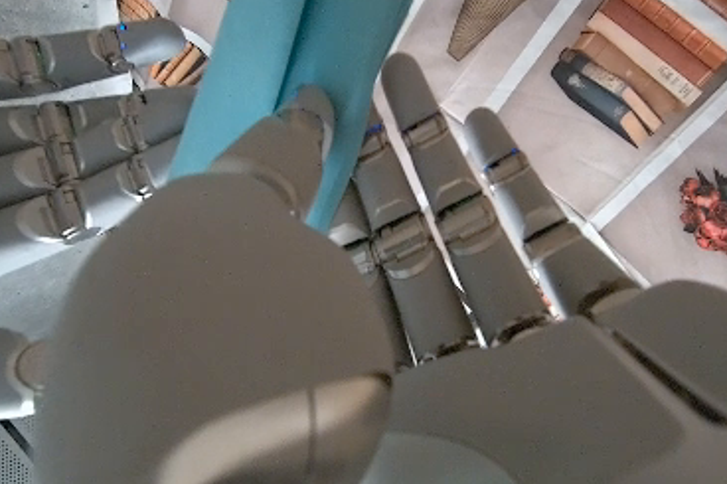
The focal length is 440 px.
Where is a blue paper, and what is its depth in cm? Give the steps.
Position in the image: (313, 20)
Edges: (217, 39), (370, 92)
Span in the image = sqrt((370 - 217)**2 + (92 - 39)**2) = 162 px
True span ~ 4.6 cm
Distance = focal length * true span / span in the image = 440 * 4.6 / 162 = 12.5 cm
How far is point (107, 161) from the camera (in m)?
0.158
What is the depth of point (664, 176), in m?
0.459
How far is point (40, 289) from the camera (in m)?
1.147
